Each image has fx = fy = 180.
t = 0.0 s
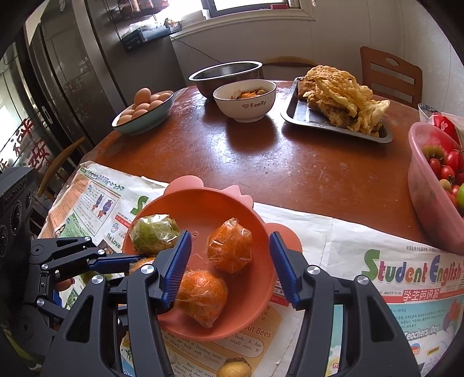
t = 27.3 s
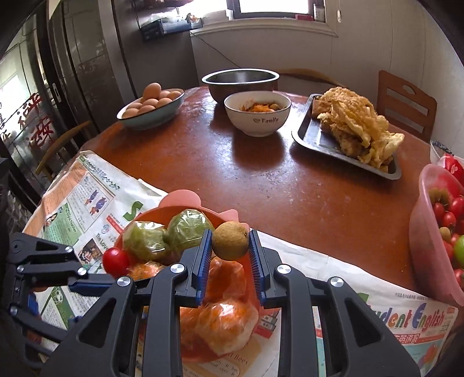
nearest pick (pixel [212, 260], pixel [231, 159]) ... pixel [212, 260]
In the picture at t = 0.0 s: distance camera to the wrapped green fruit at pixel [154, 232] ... 5.8 in
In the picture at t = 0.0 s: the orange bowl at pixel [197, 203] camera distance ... 7.4 in
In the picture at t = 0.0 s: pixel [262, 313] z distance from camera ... 4.8 in
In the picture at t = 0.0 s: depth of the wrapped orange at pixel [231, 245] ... 5.0 in
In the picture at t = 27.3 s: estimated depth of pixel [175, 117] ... 15.7 in
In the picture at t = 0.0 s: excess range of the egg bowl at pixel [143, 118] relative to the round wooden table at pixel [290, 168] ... 4.8 in
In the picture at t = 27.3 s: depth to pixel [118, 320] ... 1.7 in
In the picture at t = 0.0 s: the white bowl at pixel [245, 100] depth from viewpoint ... 9.7 in
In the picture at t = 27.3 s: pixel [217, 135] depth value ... 12.4 in
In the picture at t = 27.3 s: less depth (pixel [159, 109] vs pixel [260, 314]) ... pixel [260, 314]
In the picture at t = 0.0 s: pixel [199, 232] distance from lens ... 7.1 in
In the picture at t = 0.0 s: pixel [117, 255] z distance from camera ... 5.2 in
